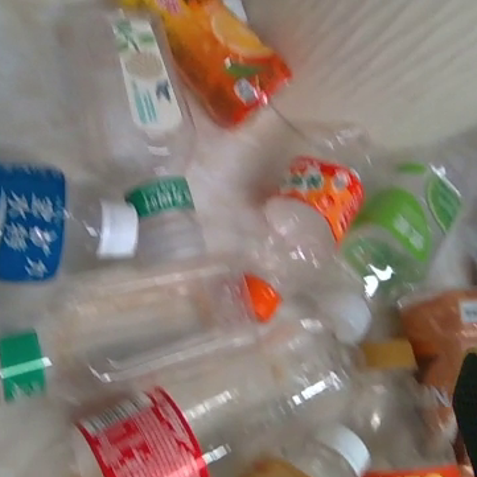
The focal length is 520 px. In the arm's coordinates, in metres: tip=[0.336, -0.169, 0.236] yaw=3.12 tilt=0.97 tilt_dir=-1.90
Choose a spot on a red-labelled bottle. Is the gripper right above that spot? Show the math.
Red-labelled bottle: pixel (143, 439)
Spot straight below the gripper: (28, 406)
Error right in the picture ~ 0.045 m
Error up in the picture ~ -0.014 m
Picture right, in the arm's axes = (cos(yaw), sin(yaw)) = (cos(3.12), sin(3.12)) = (-1.000, 0.022)
Picture up, in the arm's axes = (-sin(yaw), cos(yaw)) = (-0.022, -1.000)
Move = error right * picture right + error up * picture up = 0.045 * (-1.000, 0.022) + (-0.014) * (-0.022, -1.000) = (-0.045, 0.015) m
New position = tip + move = (0.336, -0.169) + (-0.045, 0.015) = (0.291, -0.154) m
Length of the move = sqrt((-0.045)**2 + 0.015**2) = 0.047 m
Lined up (within 0.02 m)? 0.047 >= 0.02, so no
